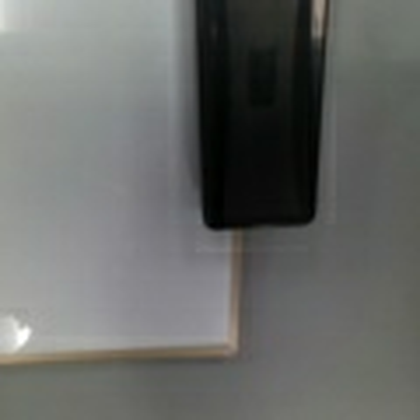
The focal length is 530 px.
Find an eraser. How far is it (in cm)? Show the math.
Pixel: (257, 113)
Endpoints: (201, 113), (320, 113)
Span in pixels = 320 - 201 = 119 px
Physical span: about 4.7 cm
Depth = focal length * physical span / span in pixels = 530 * 4.7 / 119 = 20.9 cm
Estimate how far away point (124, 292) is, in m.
0.268
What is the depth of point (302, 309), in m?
0.285
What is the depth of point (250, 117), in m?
0.209
